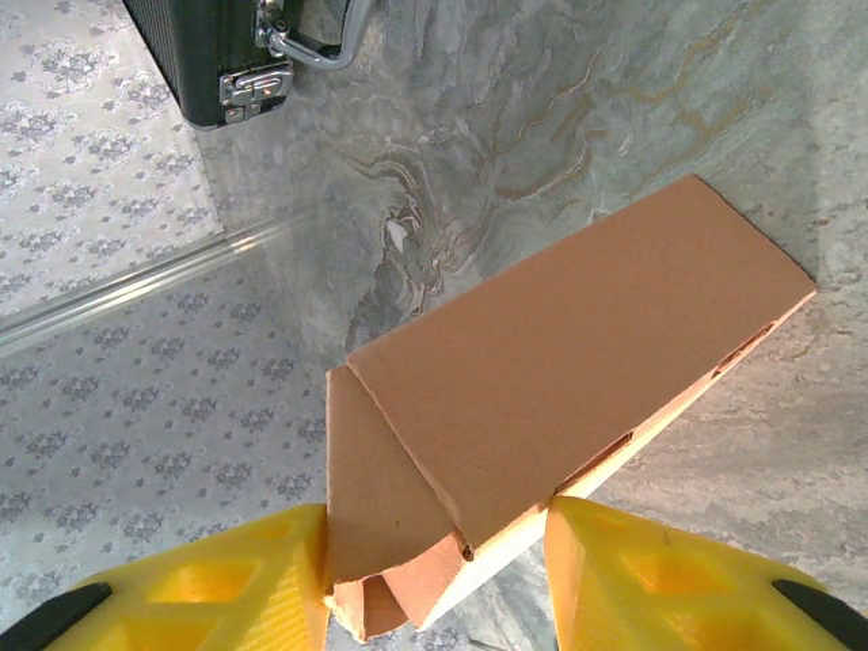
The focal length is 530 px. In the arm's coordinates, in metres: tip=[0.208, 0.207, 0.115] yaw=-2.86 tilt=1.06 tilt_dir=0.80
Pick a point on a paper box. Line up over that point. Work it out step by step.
Paper box: at (513, 396)
Where the gripper would land: (441, 526)
Gap right in the image ≈ -0.008 m (measured parallel to the ground, though from here the point appears right of the landing spot)
Gap up in the image ≈ 0.014 m
Image right, in the arm's axes = (cos(yaw), sin(yaw)) = (cos(-2.86), sin(-2.86)) = (-0.961, -0.278)
Image up, in the arm's axes = (-sin(yaw), cos(yaw)) = (0.278, -0.961)
Move = gap right × image right + gap up × image up = -0.008 × (-0.961, -0.278) + 0.014 × (0.278, -0.961) = (0.012, -0.011) m
Goal = tip + move = (0.208, 0.207) + (0.012, -0.011) = (0.220, 0.196) m
Distance to move = √(0.012² + (-0.011)²) = 0.016 m
Lined up before the move (within 0.02 m)? 0.016 < 0.02, so yes
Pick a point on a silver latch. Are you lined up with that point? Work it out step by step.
Silver latch: at (246, 88)
Where the gripper would land: (441, 526)
Gap right in the image ≈ -0.255 m
Gap up in the image ≈ -0.040 m (measured parallel to the ground, though from here the point appears above the landing spot)
Image right, in the arm's axes = (cos(yaw), sin(yaw)) = (cos(-2.86), sin(-2.86)) = (-0.961, -0.278)
Image up, in the arm's axes = (-sin(yaw), cos(yaw)) = (0.278, -0.961)
Move = gap right × image right + gap up × image up = -0.255 × (-0.961, -0.278) + (-0.040) × (0.278, -0.961) = (0.234, 0.109) m
Goal = tip + move = (0.208, 0.207) + (0.234, 0.109) = (0.442, 0.316) m
Distance to move = √(0.234² + 0.109²) = 0.258 m
Lined up (within 0.02 m)? 0.258 ≥ 0.02, so no
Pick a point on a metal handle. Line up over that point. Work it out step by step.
Metal handle: at (318, 54)
Where the gripper would land: (441, 526)
Gap right in the image ≈ -0.213 m
Gap up in the image ≈ -0.013 m (measured parallel to the ground, though from here the point appears above the landing spot)
Image right, in the arm's axes = (cos(yaw), sin(yaw)) = (cos(-2.86), sin(-2.86)) = (-0.961, -0.278)
Image up, in the arm's axes = (-sin(yaw), cos(yaw)) = (0.278, -0.961)
Move = gap right × image right + gap up × image up = -0.213 × (-0.961, -0.278) + (-0.013) × (0.278, -0.961) = (0.201, 0.072) m
Goal = tip + move = (0.208, 0.207) + (0.201, 0.072) = (0.409, 0.279) m
Distance to move = √(0.201² + 0.072²) = 0.214 m
Lined up before the move (within 0.02 m)? 0.214 ≥ 0.02, so no
